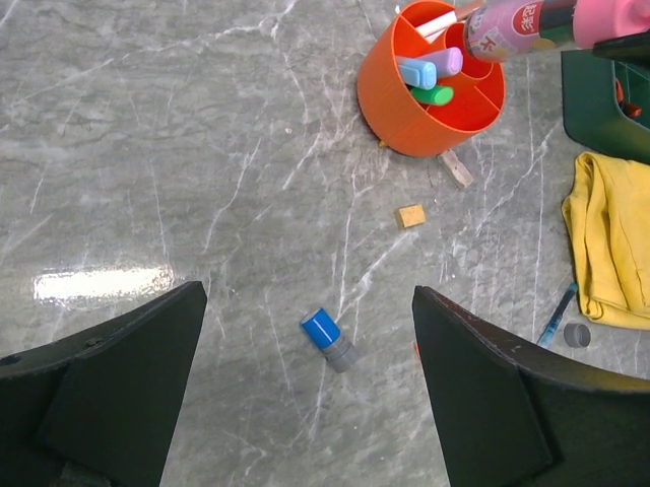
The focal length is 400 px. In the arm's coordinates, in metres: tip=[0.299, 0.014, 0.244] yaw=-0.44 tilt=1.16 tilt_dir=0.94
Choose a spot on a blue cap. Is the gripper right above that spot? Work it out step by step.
Blue cap: pixel (321, 329)
Going straight down, the gripper lands at: (214, 321)
Error right in the image ≈ 0.093 m
Error up in the image ≈ -0.006 m
Image right, in the arm's axes = (cos(yaw), sin(yaw)) = (cos(-0.44), sin(-0.44)) = (0.905, -0.426)
Image up, in the arm's axes = (-sin(yaw), cos(yaw)) = (0.426, 0.905)
Move = error right × image right + error up × image up = 0.093 × (0.905, -0.426) + (-0.006) × (0.426, 0.905) = (0.082, -0.045) m
New position = tip + move = (0.299, 0.014) + (0.082, -0.045) = (0.381, -0.031) m
Length of the move = √(0.082² + (-0.045)²) = 0.094 m
Lined up (within 0.02 m)? 0.094 ≥ 0.02, so no
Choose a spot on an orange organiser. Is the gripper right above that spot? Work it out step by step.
Orange organiser: pixel (418, 131)
Going straight down, the gripper lands at: (214, 321)
Error right in the image ≈ 0.181 m
Error up in the image ≈ 0.195 m
Image right, in the arm's axes = (cos(yaw), sin(yaw)) = (cos(-0.44), sin(-0.44)) = (0.905, -0.426)
Image up, in the arm's axes = (-sin(yaw), cos(yaw)) = (0.426, 0.905)
Move = error right × image right + error up × image up = 0.181 × (0.905, -0.426) + 0.195 × (0.426, 0.905) = (0.247, 0.099) m
New position = tip + move = (0.299, 0.014) + (0.247, 0.099) = (0.546, 0.113) m
Length of the move = √(0.247² + 0.099²) = 0.266 m
Lined up (within 0.02 m)? 0.266 ≥ 0.02, so no
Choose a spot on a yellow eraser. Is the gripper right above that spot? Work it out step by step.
Yellow eraser: pixel (409, 215)
Going straight down, the gripper lands at: (214, 321)
Error right in the image ≈ 0.206 m
Error up in the image ≈ 0.124 m
Image right, in the arm's axes = (cos(yaw), sin(yaw)) = (cos(-0.44), sin(-0.44)) = (0.905, -0.426)
Image up, in the arm's axes = (-sin(yaw), cos(yaw)) = (0.426, 0.905)
Move = error right × image right + error up × image up = 0.206 × (0.905, -0.426) + 0.124 × (0.426, 0.905) = (0.239, 0.024) m
New position = tip + move = (0.299, 0.014) + (0.239, 0.024) = (0.538, 0.038) m
Length of the move = √(0.239² + 0.024²) = 0.240 m
Lined up (within 0.02 m)? 0.240 ≥ 0.02, so no
